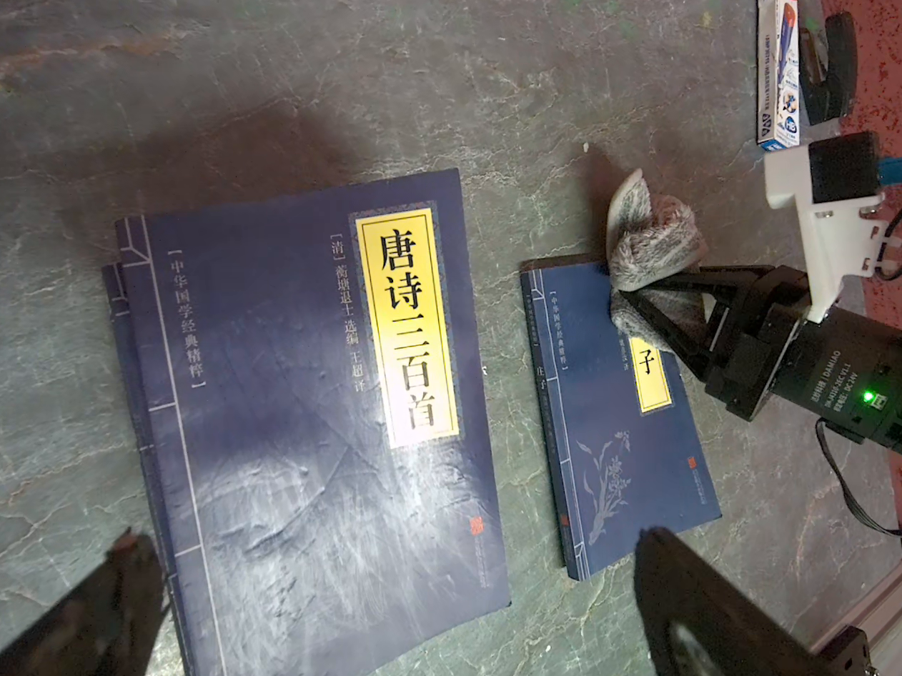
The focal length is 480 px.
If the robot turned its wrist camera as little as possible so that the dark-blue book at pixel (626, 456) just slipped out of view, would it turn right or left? left
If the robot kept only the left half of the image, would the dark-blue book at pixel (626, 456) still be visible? no
